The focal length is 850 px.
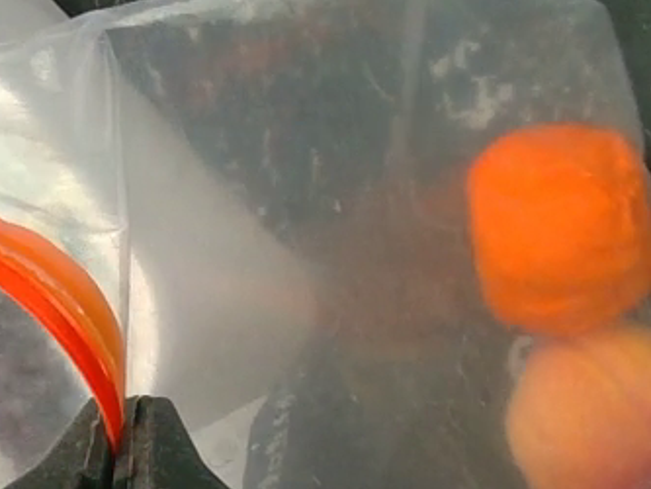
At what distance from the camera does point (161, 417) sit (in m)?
0.127

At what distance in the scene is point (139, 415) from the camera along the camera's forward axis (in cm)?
12.7

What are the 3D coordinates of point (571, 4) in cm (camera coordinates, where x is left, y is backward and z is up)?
(-9.1, -35.2, 9.0)

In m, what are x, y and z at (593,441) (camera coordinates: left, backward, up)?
(-0.081, -0.275, -0.061)

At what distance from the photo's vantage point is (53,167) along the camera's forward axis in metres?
0.169

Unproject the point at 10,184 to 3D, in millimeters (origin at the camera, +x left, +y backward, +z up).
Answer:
(63, -163, 12)

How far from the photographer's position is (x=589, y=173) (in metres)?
0.290

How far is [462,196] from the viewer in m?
0.276

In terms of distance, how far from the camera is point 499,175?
11.13 inches

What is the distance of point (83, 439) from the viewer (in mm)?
116

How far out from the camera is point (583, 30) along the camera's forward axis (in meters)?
0.346

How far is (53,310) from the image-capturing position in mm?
124
